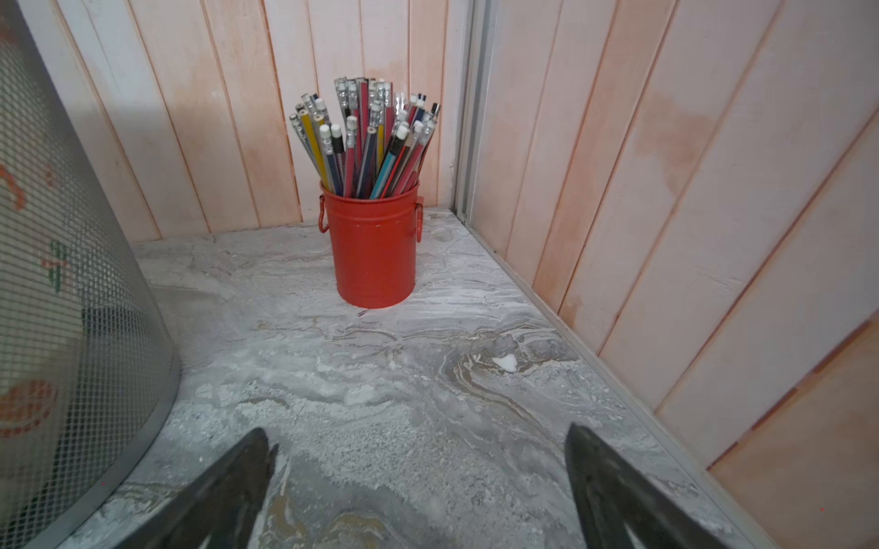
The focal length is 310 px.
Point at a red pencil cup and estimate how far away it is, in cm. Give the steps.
Pixel: (377, 227)
Endpoints: (369, 199), (376, 308)
Size in the image = sqrt((376 - 369)^2 + (308 - 199)^2) = 109 px
True size ≈ 10.9 cm
Distance = focal length * true size / size in the image = 310 * 10.9 / 109 = 31.0 cm
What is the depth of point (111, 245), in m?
0.21
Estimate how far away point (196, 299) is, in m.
0.33
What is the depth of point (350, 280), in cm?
31.5
